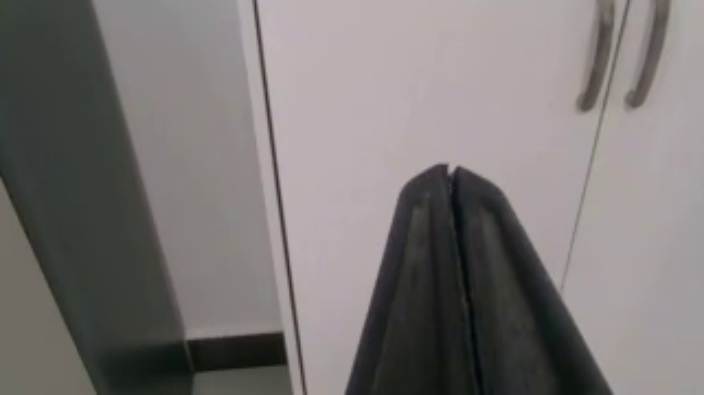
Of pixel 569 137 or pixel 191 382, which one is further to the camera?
pixel 191 382

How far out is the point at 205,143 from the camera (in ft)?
2.666

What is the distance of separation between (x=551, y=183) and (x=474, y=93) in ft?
0.358

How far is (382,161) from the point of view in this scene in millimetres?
513

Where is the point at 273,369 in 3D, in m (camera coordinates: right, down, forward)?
(-0.111, 0.245, 1.039)

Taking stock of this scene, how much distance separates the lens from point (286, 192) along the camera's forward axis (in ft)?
1.700

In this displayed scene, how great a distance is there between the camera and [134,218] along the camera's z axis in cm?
79.4

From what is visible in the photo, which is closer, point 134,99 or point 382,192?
point 382,192

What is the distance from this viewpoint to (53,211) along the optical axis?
0.560 meters

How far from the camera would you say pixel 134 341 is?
76.3 cm

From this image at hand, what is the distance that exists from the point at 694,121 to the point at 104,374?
1.733ft

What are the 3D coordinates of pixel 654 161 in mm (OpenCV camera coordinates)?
(227, -27, 538)

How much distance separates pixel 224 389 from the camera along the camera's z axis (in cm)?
101.9

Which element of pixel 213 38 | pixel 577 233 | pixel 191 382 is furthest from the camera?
pixel 191 382

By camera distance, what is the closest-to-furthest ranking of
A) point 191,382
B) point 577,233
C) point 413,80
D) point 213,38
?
1. point 413,80
2. point 577,233
3. point 213,38
4. point 191,382

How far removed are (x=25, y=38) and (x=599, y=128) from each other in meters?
0.411

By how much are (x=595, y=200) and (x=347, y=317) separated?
0.223 meters

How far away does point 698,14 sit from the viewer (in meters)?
0.458

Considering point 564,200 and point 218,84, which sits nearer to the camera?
point 564,200

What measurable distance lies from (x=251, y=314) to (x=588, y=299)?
1.673 ft

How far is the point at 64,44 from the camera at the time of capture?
0.611 m

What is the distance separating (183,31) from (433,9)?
361 mm

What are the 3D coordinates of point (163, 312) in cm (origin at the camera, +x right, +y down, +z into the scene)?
(-22.8, 14.0, 89.6)
